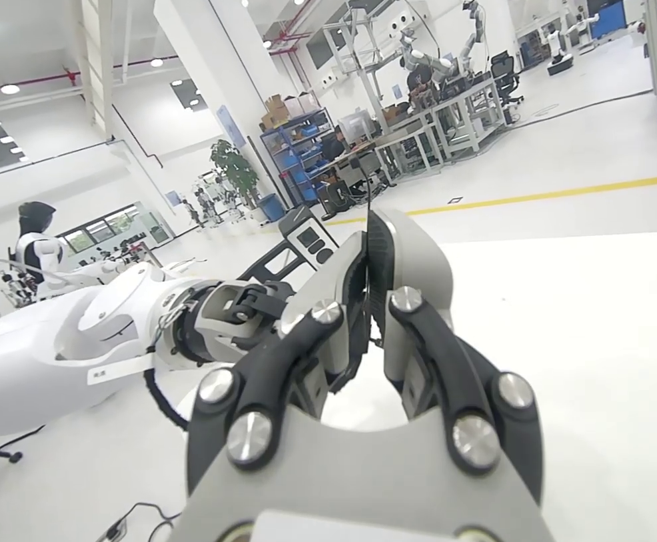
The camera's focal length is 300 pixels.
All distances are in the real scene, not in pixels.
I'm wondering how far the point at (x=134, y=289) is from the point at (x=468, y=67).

15.5 ft.

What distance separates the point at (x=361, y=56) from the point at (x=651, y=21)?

11.1 ft.

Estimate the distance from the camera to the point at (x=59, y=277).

7.8 ft.

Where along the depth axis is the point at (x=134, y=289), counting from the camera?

0.9 ft.

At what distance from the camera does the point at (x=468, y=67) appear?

11.4 ft.

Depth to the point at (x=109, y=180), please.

21.7 ft.

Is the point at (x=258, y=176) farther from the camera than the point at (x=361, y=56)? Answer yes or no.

Yes.

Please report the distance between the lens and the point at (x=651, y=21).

5.4 ft.

